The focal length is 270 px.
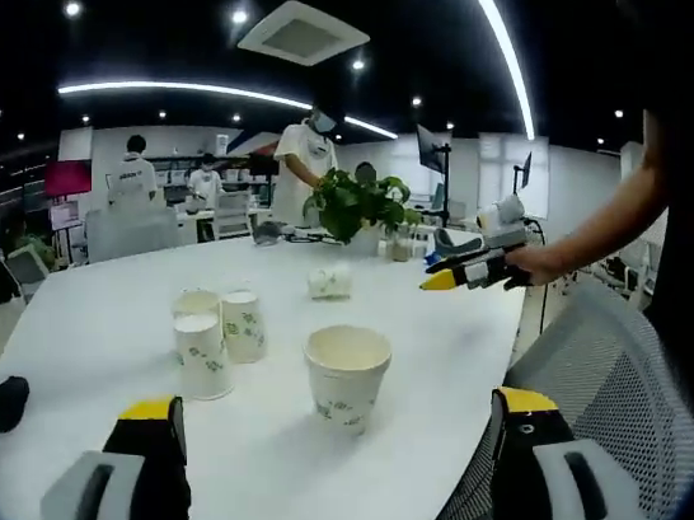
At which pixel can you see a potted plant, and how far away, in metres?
(355, 202), 0.826 metres

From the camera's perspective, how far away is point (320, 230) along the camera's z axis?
150.0 cm

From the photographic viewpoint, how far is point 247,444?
194 millimetres

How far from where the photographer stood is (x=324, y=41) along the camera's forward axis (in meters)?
1.986

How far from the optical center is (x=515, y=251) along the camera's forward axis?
0.345 m

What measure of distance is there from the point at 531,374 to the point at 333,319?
33.6cm

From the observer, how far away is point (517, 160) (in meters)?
4.583

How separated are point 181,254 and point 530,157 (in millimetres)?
3183

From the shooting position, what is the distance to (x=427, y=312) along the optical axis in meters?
0.506

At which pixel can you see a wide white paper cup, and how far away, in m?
(348, 374), 0.184 m

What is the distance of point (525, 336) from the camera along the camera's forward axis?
192.2 cm

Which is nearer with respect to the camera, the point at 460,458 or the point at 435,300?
the point at 460,458

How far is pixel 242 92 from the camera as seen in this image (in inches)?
129.00

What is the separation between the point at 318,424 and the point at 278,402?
0.054 m

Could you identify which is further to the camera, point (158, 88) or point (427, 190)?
point (427, 190)

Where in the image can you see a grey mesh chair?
(609, 387)

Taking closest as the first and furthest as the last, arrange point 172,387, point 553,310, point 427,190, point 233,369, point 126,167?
point 172,387, point 233,369, point 126,167, point 553,310, point 427,190

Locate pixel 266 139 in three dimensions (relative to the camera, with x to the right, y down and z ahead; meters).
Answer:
(-1.937, -2.971, 5.900)

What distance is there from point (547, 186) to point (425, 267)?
5440mm

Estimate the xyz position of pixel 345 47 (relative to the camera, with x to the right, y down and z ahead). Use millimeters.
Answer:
(10, -2185, 2129)

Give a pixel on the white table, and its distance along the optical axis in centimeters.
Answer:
(266,476), 16.3 centimeters
